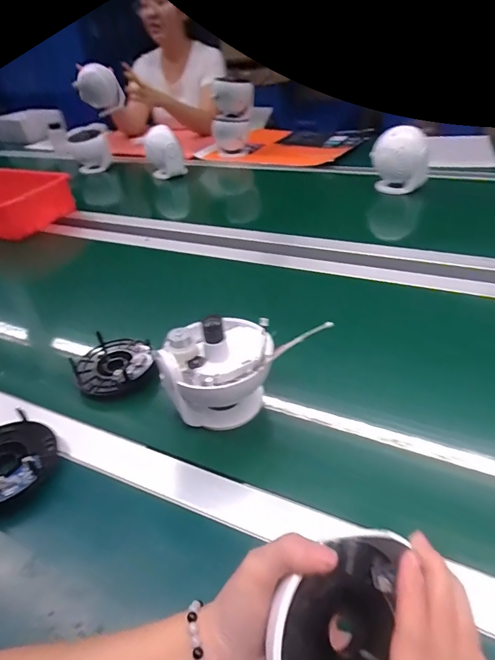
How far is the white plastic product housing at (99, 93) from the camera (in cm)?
127.2
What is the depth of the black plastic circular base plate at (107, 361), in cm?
52.7
